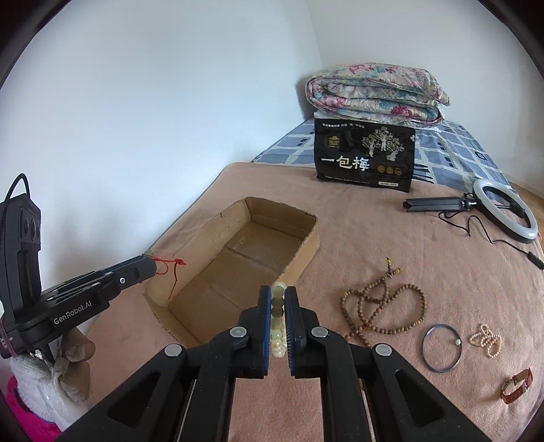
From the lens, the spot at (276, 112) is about 79.8 cm away.
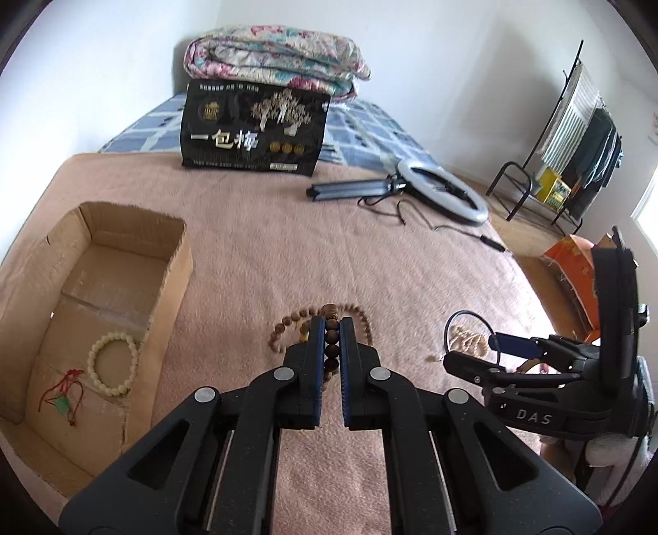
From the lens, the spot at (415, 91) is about 129.2 cm away.
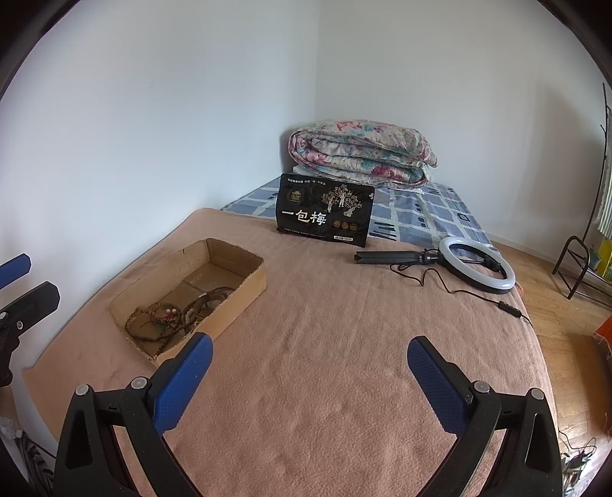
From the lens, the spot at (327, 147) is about 106.7 cm away.
